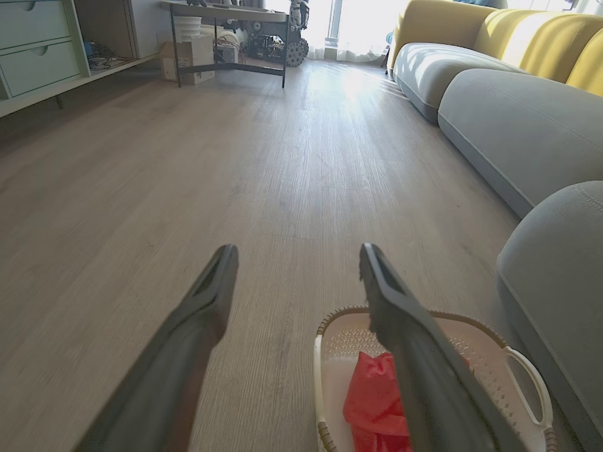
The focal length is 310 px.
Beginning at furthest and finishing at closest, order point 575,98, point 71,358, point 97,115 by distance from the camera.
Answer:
1. point 97,115
2. point 575,98
3. point 71,358

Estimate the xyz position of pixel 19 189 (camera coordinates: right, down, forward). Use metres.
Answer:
(-0.893, -0.114, 0.951)

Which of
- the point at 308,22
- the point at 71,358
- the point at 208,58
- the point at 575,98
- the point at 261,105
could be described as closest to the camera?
the point at 71,358

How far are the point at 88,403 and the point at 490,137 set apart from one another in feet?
4.582

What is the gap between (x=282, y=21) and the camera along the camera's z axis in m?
1.904

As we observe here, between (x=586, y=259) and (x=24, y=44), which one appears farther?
(x=24, y=44)

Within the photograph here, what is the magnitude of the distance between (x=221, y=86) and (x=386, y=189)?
1.598 meters

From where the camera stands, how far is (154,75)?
7.336ft

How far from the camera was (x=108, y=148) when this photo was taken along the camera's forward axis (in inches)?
48.27

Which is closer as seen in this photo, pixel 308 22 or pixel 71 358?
pixel 71 358

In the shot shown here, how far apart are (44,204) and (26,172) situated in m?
0.257

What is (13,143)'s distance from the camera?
1.205 meters

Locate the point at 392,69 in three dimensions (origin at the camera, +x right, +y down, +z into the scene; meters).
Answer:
(0.811, -1.405, 2.689)

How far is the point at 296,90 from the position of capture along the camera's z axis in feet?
7.263

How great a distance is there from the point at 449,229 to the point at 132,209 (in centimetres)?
97.1

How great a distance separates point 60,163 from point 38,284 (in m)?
0.632

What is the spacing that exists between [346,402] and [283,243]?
473mm

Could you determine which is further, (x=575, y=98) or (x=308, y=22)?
(x=308, y=22)

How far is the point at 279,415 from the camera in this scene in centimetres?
49.9

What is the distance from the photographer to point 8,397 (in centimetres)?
48.8

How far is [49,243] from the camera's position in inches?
30.71

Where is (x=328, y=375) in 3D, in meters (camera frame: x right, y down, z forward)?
(0.042, 0.235, 0.488)

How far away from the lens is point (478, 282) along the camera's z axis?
2.544 feet
